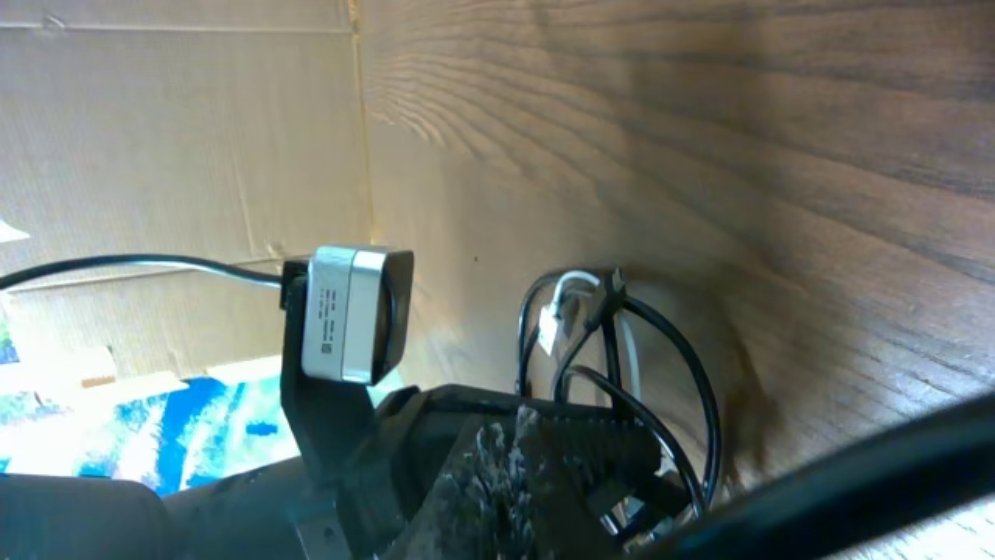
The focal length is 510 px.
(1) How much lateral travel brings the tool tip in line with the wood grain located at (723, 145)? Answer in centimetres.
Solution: 7.1 cm right
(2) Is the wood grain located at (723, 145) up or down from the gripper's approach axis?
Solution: up
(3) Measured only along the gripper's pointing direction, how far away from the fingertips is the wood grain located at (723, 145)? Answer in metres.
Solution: 0.086 m
